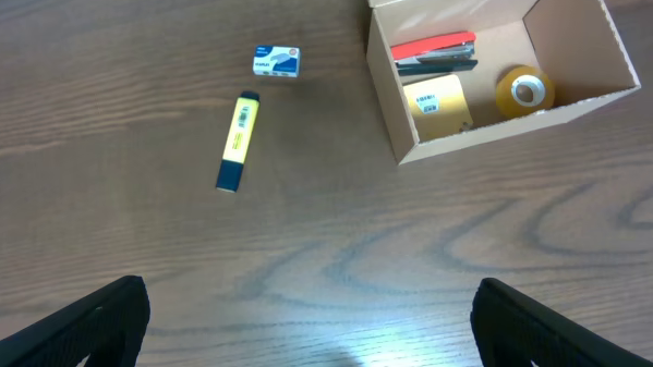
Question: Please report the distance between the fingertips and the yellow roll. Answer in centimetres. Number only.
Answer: 38.7

